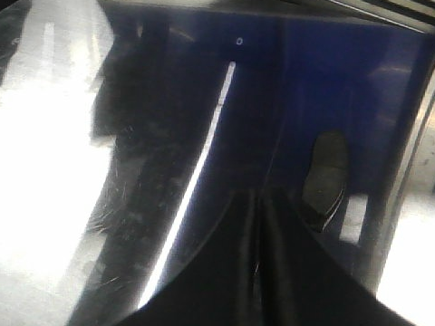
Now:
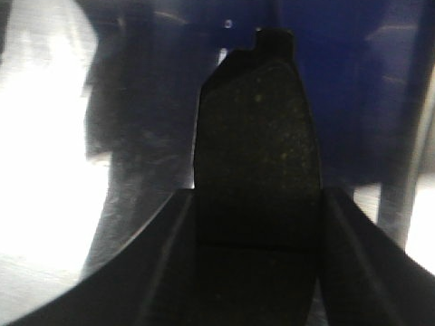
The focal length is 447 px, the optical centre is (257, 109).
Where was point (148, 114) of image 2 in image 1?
[154, 108]
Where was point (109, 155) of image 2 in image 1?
[114, 138]
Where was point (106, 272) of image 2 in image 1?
on the gripper
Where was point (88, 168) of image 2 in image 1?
[94, 147]
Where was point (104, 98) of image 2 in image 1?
[117, 90]
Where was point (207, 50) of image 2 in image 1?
[217, 61]
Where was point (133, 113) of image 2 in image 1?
[141, 106]
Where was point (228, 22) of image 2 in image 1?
[240, 39]
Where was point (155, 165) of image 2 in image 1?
[155, 152]
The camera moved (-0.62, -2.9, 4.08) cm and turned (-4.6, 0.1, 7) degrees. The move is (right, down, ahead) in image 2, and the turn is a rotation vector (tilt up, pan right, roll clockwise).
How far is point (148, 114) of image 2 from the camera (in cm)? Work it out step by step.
Same point in image 1: (154, 108)
Lens distortion: small
Without the rotation = (154, 108) rotated by (4.6, -0.1, -7) degrees = (151, 85)
Disparity in y = 85 − 114 = -29 px
Pixels from centre = 85 − 109 = -24 px
Depth = (focal length × move down − pixels from centre × move ahead) ÷ disparity = (447 × (-2.9) − (-24) × 4.08) ÷ (-29) = (-1296.3 − (-97.92)) ÷ (-29) = -1198.38 ÷ (-29) = 41.3 cm
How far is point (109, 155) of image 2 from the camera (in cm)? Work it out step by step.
Same point in image 1: (114, 138)
Lens distortion: small
Without the rotation = (114, 138) rotated by (4.6, -0.1, -7) degrees = (116, 119)
Disparity in y = 119 − 155 = -36 px
Pixels from centre = 119 − 109 = 10 px
Depth = (focal length × move down − pixels from centre × move ahead) ÷ disparity = (447 × (-2.9) − 10 × 4.08) ÷ (-36) = (-1296.3 − 40.8) ÷ (-36) = -1337.1 ÷ (-36) = 37.1 cm
